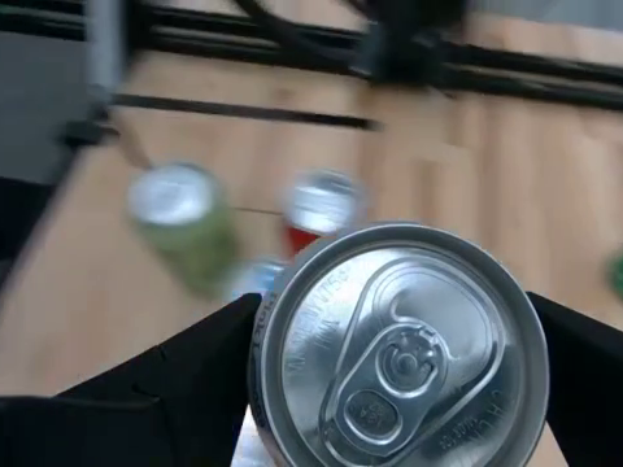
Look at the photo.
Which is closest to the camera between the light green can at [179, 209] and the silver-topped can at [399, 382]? The silver-topped can
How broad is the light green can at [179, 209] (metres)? 0.057 metres
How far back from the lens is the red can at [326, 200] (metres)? 0.283 metres
